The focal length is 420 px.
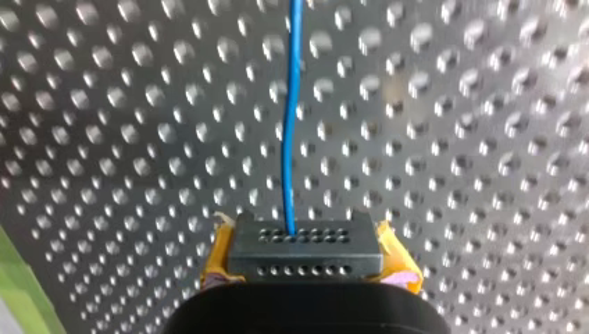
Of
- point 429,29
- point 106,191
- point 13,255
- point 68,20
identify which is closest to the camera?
point 429,29

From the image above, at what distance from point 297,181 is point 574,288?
15.7 cm

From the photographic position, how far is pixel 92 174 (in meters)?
0.231

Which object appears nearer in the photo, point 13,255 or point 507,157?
point 507,157

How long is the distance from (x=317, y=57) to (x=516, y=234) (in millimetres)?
131

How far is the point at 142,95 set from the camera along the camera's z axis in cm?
19.8

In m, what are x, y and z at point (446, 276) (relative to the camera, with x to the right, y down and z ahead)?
(0.082, 0.053, 0.230)

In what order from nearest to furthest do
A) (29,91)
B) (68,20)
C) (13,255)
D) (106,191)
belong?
(68,20) → (29,91) → (106,191) → (13,255)

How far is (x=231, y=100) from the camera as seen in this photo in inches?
7.57

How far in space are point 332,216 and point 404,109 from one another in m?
0.069

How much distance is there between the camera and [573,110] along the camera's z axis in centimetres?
17.0

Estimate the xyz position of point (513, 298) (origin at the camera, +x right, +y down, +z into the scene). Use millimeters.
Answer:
(119, 66, 231)

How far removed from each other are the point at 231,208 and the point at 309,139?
2.45 inches

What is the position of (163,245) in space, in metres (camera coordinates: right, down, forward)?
(-0.081, 0.040, 0.254)

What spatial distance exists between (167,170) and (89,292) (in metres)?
0.134

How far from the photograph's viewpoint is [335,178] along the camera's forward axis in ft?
0.677

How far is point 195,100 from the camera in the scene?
0.645ft

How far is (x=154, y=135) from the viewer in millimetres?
210

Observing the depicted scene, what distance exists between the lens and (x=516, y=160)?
18.6 centimetres

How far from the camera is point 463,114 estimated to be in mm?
178

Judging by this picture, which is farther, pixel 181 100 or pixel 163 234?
pixel 163 234

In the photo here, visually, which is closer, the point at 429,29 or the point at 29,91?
the point at 429,29

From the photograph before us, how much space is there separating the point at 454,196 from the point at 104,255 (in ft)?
0.699
